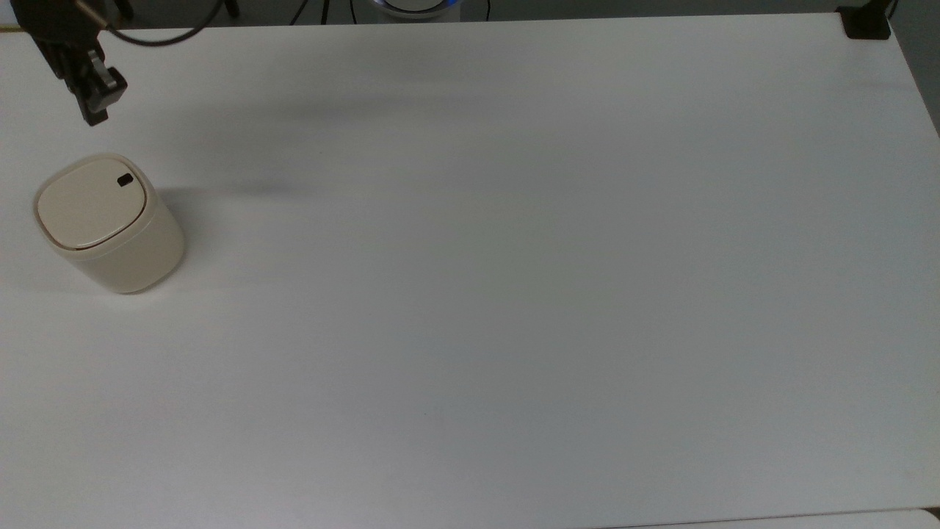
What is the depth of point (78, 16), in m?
0.576
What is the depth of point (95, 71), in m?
0.619
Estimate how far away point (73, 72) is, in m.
0.629
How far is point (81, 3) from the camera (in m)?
0.572
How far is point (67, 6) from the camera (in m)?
0.563
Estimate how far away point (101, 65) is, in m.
0.616
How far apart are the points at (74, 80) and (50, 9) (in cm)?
9.1
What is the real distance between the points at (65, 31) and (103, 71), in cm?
4.7
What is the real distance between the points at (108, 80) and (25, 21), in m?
0.076
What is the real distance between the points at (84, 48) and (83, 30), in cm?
1.8
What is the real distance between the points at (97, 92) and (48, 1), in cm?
9.3
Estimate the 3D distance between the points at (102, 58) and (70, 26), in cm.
4.3
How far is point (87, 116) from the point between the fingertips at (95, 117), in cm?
1.8
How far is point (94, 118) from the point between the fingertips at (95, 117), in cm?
1.9
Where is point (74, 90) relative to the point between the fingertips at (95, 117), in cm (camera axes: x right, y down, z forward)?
0.1, -1.9, -4.0
